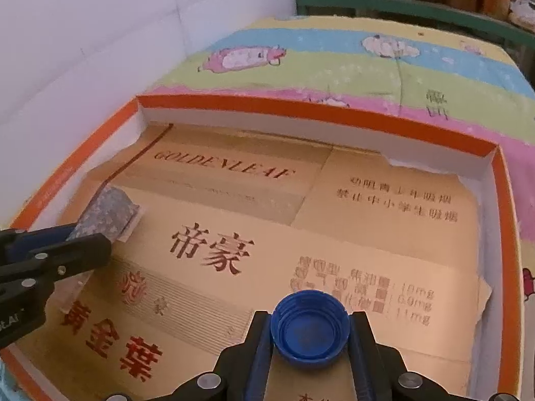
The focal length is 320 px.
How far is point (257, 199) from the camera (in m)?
0.184
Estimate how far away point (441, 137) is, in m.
0.185
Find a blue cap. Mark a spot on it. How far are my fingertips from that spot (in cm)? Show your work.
Where the fingertips would meet: pixel (315, 325), depth ≈ 12.9 cm
Blue cap: pixel (308, 323), depth ≈ 12.0 cm
Ahead = object depth − fingertip depth = 12.0 − 12.9 = -0.9 cm
Right of the fingertips ≈ -0.3 cm
Down from the fingertips ≈ -0.3 cm
Total distance = √(ahead² + right² + down²) = √((-0.9)² + (-0.3)² + (-0.3)²) = 1.0 cm
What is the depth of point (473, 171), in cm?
18.7
